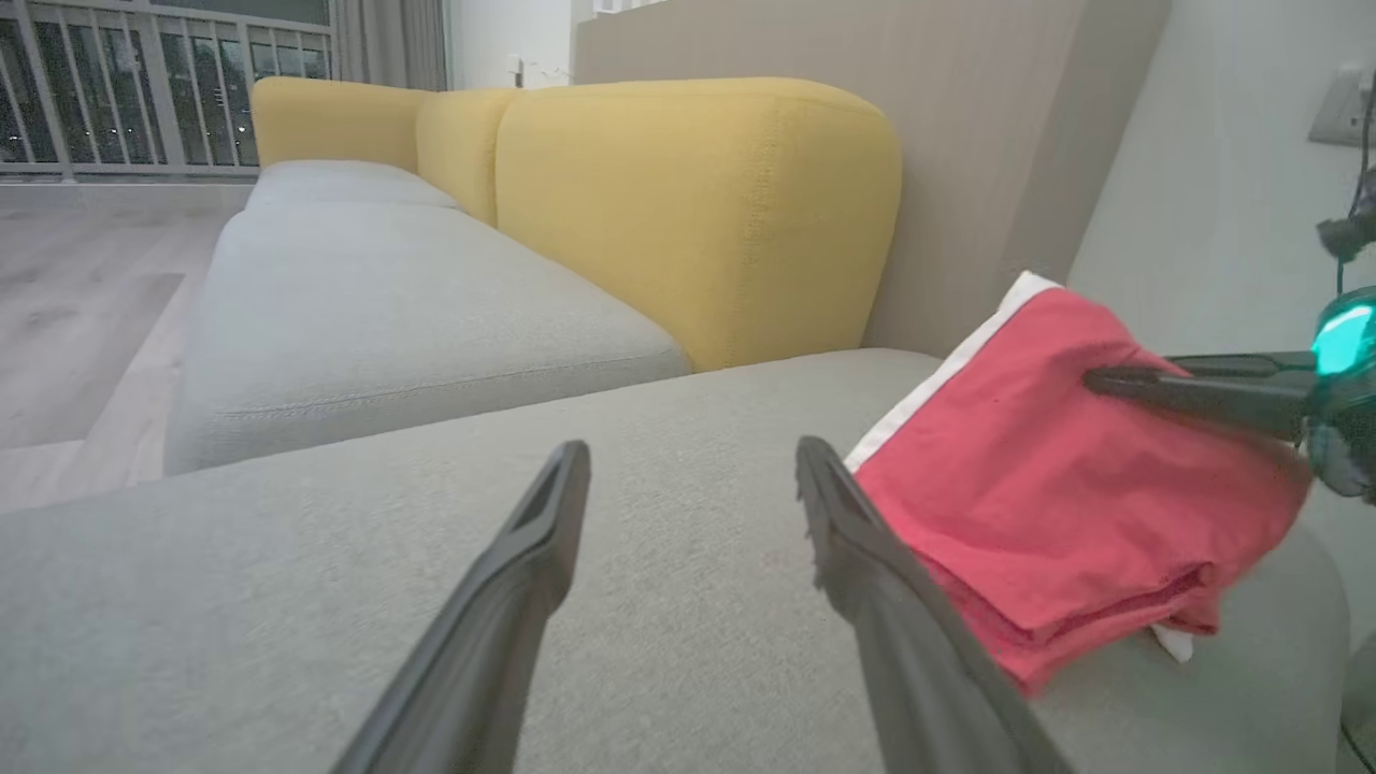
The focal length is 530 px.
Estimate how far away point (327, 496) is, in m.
0.295
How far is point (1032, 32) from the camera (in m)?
0.635
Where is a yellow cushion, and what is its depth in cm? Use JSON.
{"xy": [700, 189], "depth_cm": 71.8}
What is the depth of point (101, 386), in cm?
107.7
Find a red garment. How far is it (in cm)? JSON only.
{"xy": [1087, 509], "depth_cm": 24.3}
